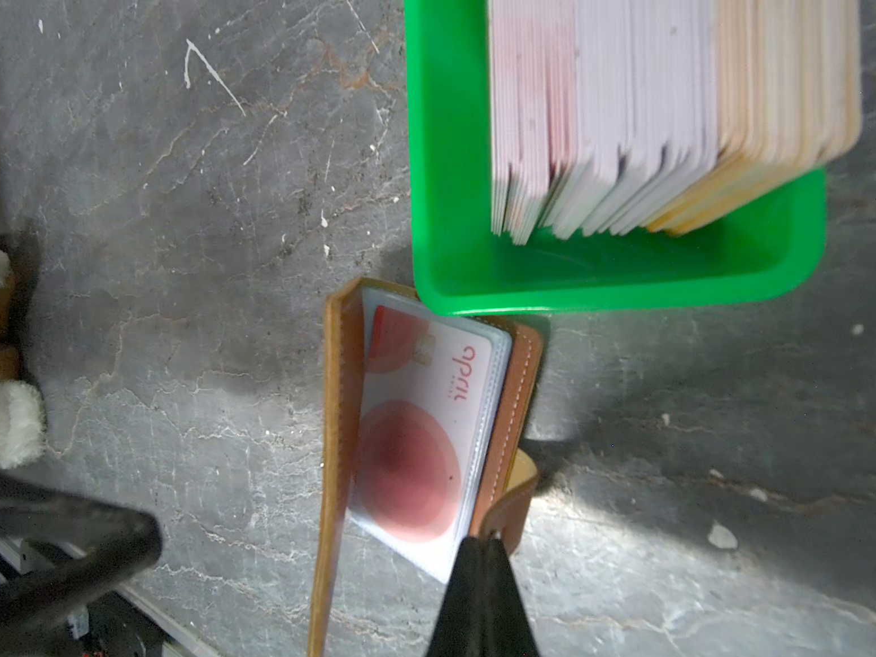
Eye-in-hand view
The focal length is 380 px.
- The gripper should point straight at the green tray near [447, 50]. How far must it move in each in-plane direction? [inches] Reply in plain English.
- Before approaching the green tray, the arm must first move 0.3 inches left and 4.3 inches up.
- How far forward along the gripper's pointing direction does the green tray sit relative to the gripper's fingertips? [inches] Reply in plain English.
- The green tray lies ahead of the gripper tips, along the gripper axis, by 3.2 inches.
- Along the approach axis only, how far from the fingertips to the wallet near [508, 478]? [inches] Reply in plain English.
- To be level with the wallet near [508, 478], the gripper must still advance 1.6 inches.
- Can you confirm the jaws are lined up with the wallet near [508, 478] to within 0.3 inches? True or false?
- false
